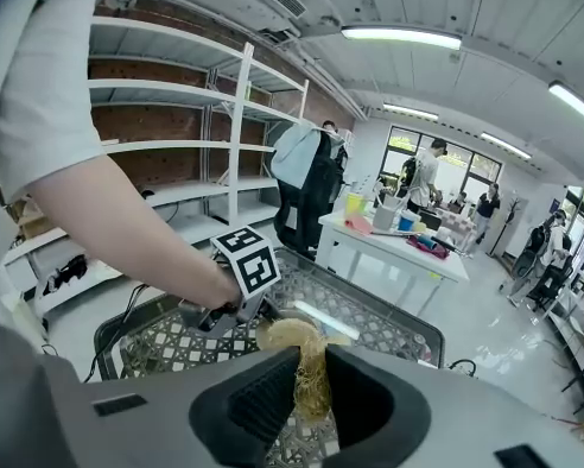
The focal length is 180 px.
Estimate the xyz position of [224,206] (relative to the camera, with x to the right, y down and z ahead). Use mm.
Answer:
(-914, -388, 2418)

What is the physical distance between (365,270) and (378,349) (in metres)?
1.543

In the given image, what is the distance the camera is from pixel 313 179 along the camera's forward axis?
3.572 feet

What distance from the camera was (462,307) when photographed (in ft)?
4.337

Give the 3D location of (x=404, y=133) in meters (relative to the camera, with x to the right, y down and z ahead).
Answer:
(2.962, -2.856, 4.089)

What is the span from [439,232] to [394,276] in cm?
125.9

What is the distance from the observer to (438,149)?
175.0 cm

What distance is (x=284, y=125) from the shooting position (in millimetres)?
2413

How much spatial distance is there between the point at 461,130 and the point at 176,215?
20.034 feet

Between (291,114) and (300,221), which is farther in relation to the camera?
(291,114)

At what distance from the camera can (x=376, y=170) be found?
4648 mm

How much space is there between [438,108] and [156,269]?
4.518 metres

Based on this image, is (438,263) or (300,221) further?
(300,221)

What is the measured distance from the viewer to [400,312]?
0.417 m

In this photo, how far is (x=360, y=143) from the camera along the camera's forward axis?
466.7 centimetres

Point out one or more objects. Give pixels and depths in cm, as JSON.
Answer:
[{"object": "scrubber", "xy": [312, 386], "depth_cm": 8.4}]

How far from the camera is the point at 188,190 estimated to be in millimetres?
1559

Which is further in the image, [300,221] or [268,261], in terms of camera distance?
[300,221]
